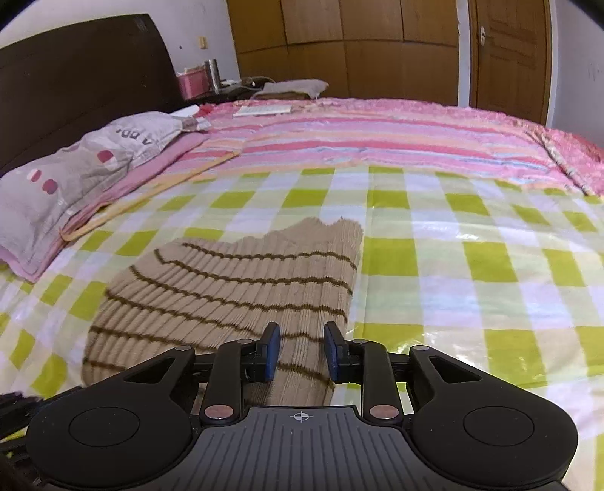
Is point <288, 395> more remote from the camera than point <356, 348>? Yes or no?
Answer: Yes.
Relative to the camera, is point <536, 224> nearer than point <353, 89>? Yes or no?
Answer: Yes.
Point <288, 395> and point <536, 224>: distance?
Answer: 0.381 m.
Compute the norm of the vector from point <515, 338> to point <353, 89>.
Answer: 2.107 m.
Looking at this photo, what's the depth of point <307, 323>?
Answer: 0.157 m.
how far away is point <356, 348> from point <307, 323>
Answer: 0.063 m.
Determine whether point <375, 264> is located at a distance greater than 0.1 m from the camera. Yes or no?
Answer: Yes.
